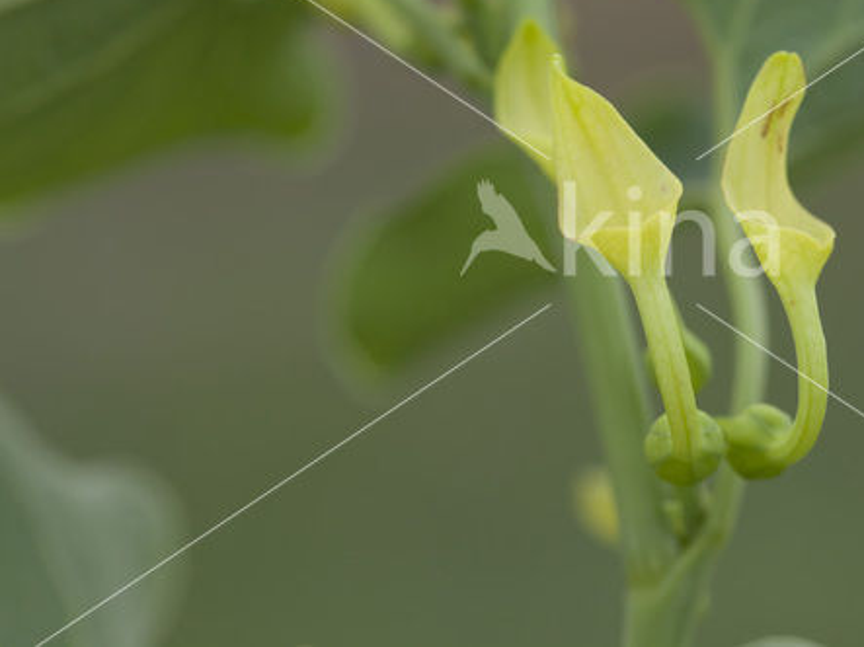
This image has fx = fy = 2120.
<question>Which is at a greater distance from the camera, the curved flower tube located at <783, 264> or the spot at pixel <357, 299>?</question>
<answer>spot at pixel <357, 299></answer>
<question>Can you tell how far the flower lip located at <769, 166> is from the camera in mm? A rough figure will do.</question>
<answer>118</answer>
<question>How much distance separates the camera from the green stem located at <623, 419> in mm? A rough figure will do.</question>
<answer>136</answer>
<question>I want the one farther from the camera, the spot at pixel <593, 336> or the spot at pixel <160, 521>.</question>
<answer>spot at pixel <160, 521></answer>
